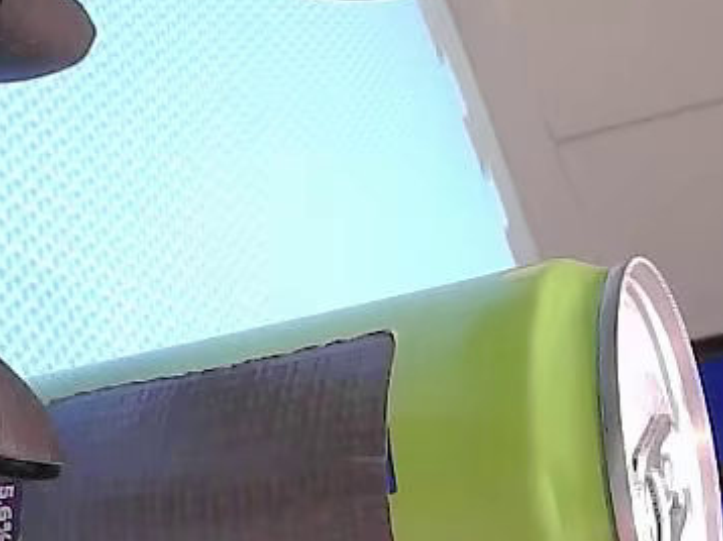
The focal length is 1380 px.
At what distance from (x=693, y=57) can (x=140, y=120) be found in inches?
85.17

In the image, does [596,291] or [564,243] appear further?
[564,243]

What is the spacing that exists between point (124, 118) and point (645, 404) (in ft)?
0.702

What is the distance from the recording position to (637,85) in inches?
95.73

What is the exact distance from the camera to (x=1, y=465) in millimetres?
136

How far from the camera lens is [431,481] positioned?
0.141 meters

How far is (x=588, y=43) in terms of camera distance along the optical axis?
2433mm

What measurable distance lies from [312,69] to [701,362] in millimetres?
2293

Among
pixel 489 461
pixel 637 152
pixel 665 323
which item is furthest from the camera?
pixel 637 152

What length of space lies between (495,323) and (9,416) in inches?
2.07

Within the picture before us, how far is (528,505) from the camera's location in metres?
0.136

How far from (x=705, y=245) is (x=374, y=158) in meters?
2.133

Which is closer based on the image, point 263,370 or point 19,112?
point 263,370

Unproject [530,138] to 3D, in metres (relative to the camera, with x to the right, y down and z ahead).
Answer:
(0.319, -0.246, 2.543)

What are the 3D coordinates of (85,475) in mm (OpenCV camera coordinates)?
(-33, 25, 160)

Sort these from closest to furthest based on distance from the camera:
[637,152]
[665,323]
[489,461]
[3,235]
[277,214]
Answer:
[489,461], [665,323], [3,235], [277,214], [637,152]

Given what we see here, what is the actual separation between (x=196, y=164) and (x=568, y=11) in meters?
2.146

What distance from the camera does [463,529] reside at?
0.455ft

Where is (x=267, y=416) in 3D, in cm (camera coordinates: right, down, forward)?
(-1.0, 1.6, 15.3)

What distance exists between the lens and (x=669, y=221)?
8.251 feet

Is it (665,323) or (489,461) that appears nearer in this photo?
(489,461)

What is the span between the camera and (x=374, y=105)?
49.5 centimetres

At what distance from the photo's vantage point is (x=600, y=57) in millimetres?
2436
